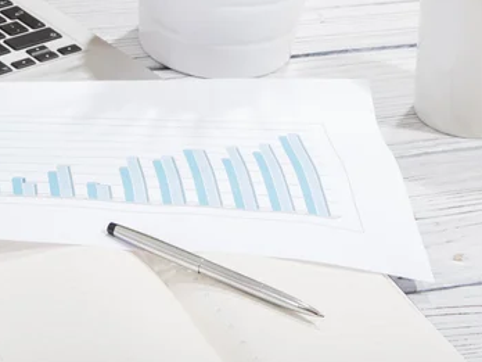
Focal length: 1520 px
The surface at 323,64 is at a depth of 108.7 cm.
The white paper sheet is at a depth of 92.9 cm.
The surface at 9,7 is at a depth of 110.2 cm.
